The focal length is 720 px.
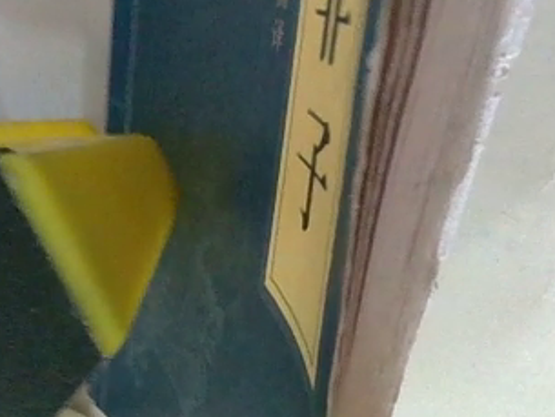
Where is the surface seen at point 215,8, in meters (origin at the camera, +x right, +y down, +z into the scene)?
(-0.011, -0.036, 0.129)

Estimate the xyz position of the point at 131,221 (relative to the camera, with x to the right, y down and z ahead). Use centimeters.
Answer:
(-2.5, 0.2, 12.5)

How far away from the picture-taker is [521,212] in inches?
5.00

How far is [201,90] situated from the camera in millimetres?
135

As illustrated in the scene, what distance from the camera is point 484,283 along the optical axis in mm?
134

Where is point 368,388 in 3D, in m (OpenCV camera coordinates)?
(0.011, 0.022, 0.085)

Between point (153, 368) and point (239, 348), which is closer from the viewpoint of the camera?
point (239, 348)

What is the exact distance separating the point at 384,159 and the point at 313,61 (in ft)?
0.064

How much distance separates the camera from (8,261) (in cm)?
10.2

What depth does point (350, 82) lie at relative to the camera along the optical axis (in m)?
0.081

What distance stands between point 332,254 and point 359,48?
2.4 centimetres

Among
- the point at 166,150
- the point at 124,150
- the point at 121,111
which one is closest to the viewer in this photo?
the point at 124,150

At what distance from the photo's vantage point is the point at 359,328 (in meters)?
0.083

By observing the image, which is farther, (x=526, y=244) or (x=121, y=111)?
(x=121, y=111)

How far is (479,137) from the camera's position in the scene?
127 millimetres

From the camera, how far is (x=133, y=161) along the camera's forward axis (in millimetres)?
129

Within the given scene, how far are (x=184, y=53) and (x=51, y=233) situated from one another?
0.172 ft

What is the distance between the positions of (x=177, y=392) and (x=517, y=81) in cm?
9.3

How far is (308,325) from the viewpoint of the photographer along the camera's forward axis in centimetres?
9.3

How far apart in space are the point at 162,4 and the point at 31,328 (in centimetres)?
7.6

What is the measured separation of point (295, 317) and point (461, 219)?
0.051 meters

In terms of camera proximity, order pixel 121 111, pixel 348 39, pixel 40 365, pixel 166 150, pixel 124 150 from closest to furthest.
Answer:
pixel 348 39, pixel 40 365, pixel 124 150, pixel 166 150, pixel 121 111

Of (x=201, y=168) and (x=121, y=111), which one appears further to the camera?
(x=121, y=111)
